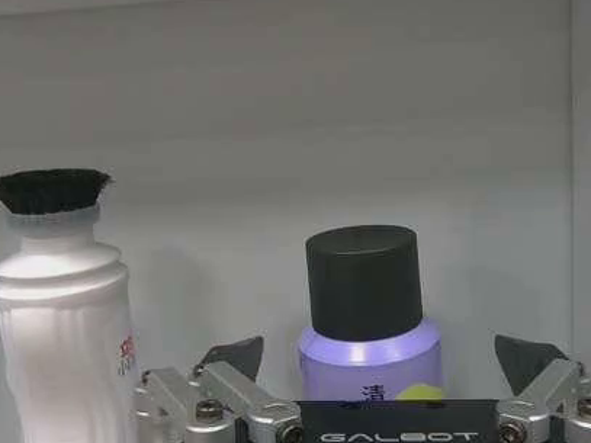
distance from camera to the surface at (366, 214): 0.225 metres
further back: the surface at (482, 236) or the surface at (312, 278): the surface at (482, 236)
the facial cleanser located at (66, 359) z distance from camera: 0.174 metres
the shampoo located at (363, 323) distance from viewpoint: 0.160 metres
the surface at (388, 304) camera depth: 0.160 metres
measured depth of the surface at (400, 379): 0.157 metres
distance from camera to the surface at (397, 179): 0.221 metres
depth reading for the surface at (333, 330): 0.165 metres
